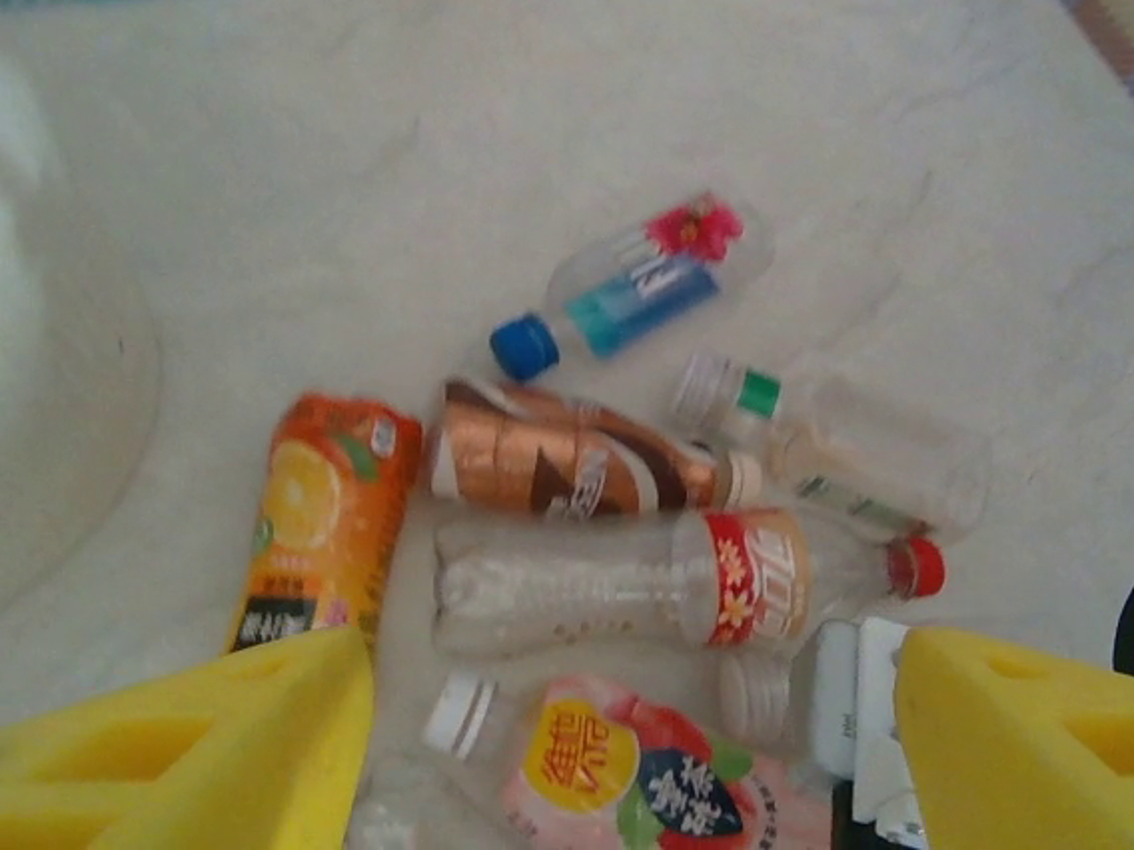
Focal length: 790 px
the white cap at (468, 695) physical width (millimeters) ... 19
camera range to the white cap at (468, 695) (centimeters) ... 30.6
